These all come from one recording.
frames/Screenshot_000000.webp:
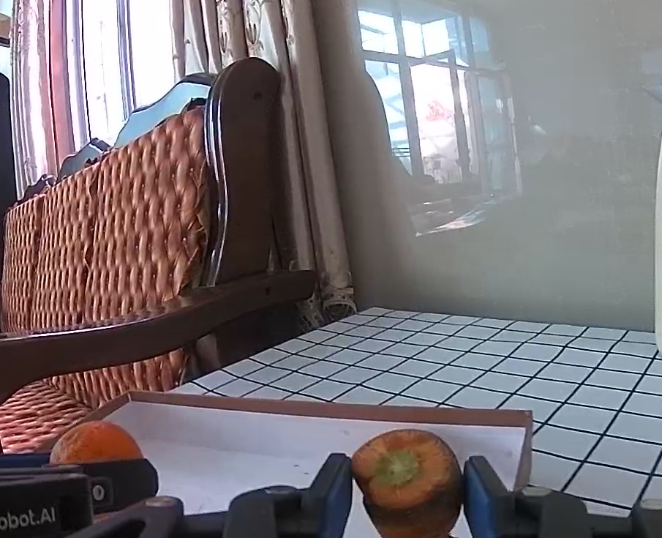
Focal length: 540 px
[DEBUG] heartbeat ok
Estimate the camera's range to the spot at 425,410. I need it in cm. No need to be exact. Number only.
33

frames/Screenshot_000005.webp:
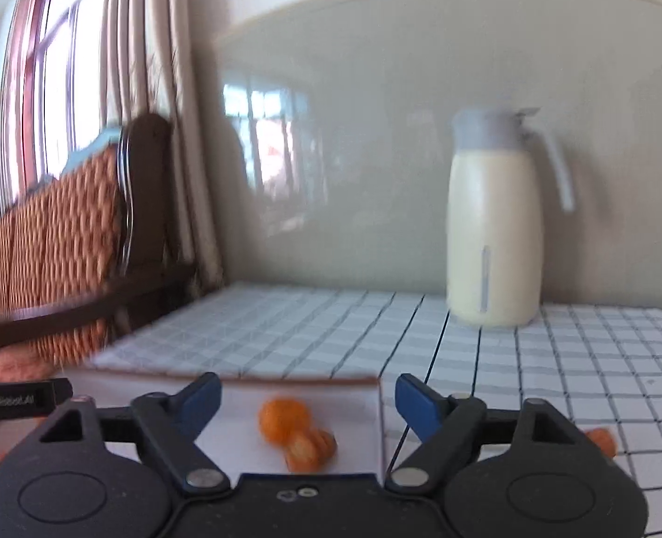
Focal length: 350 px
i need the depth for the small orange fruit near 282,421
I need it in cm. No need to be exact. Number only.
23

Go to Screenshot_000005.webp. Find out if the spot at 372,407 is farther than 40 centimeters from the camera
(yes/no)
No

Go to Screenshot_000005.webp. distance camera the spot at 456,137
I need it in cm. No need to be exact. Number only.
40

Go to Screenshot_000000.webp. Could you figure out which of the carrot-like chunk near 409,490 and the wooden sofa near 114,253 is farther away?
wooden sofa

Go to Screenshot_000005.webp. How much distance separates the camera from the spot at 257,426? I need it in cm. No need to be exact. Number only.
26

